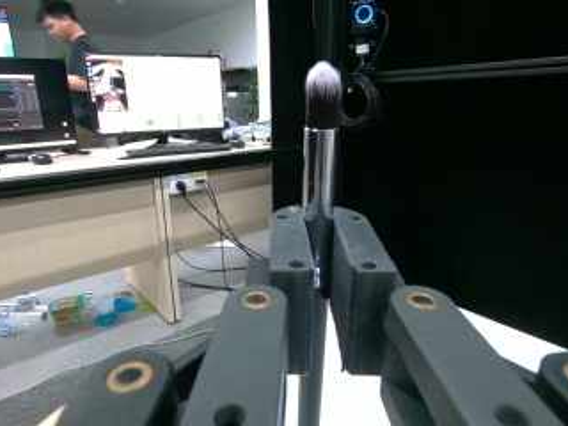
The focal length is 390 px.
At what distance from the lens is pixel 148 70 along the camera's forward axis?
1.35 m

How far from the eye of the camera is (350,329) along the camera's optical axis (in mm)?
81

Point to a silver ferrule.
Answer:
(318, 167)

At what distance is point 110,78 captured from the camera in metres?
1.30

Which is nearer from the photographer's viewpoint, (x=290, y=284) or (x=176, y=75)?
(x=290, y=284)

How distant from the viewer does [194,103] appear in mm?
1443

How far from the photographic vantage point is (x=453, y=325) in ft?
0.21

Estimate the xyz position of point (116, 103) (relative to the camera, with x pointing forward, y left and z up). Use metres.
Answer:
(1.318, 0.575, 0.375)

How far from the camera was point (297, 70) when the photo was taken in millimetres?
1161

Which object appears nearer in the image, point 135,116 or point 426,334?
point 426,334

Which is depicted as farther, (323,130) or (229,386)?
(323,130)

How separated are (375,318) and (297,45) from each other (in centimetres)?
118.6

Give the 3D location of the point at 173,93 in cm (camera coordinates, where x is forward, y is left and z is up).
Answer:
(140.4, 40.5, 43.7)

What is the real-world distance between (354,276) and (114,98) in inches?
56.19

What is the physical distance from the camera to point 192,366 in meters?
0.07

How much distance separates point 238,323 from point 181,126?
145.3 cm

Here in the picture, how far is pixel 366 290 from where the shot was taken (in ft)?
0.26

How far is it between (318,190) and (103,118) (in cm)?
138.9
